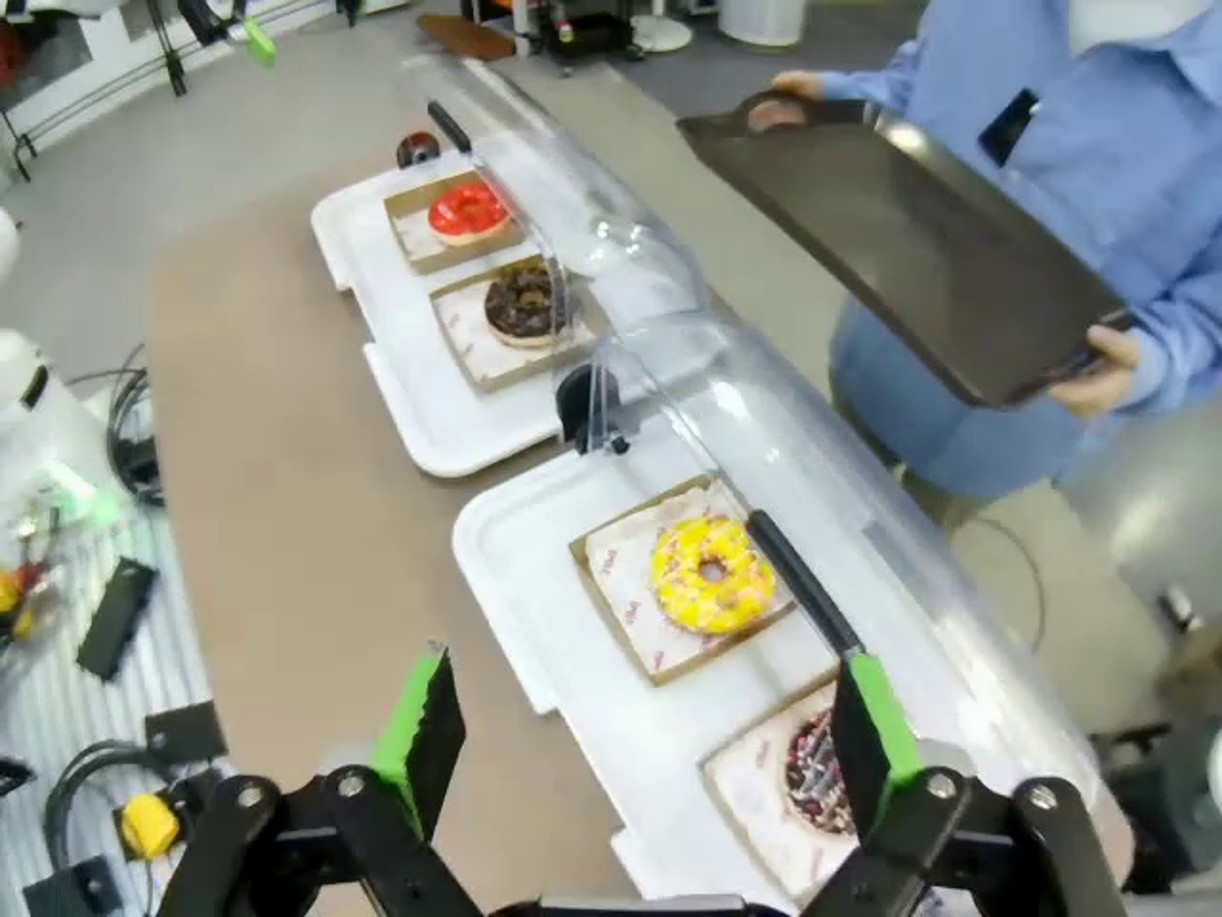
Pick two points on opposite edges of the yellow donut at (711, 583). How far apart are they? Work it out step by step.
Actual size ≈ 8.9 cm
Edge pixels: (713, 518), (713, 633)
Size in pixels = 633 − 518 = 115 px
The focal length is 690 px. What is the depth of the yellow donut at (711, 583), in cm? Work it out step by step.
Distance = focal length × actual size ÷ size in pixels = 690 × 8.9 ÷ 115 = 53.4 cm
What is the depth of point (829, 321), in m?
1.854
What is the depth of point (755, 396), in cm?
42.2
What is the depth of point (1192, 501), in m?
1.596
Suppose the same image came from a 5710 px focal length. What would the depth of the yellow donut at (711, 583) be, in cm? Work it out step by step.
Distance = focal length × actual size ÷ size in pixels = 5710 × 8.9 ÷ 115 = 441.9 cm
